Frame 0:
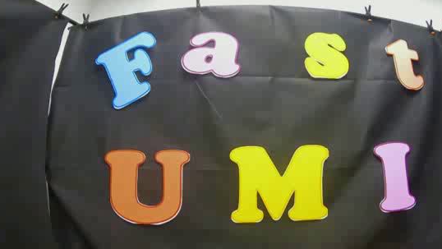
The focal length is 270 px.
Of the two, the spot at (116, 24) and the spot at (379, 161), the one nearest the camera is the spot at (379, 161).
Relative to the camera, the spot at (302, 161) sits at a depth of 83.7 cm.
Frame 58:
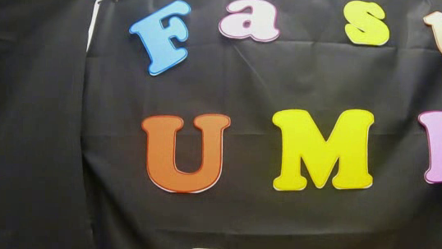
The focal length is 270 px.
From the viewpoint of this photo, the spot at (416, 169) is 69.4 cm away.
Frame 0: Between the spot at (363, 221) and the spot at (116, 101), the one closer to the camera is the spot at (363, 221).
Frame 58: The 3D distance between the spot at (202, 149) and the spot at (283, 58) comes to 44.1 cm.
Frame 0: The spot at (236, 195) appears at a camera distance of 81.8 cm.
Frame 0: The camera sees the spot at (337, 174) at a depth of 81.1 cm.
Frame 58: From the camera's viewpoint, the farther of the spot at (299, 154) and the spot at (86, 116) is the spot at (86, 116).
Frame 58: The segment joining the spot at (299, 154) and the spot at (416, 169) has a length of 42.2 cm.
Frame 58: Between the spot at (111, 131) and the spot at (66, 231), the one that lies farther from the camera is the spot at (111, 131).
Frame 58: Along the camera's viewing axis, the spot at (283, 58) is 85.2 cm out.
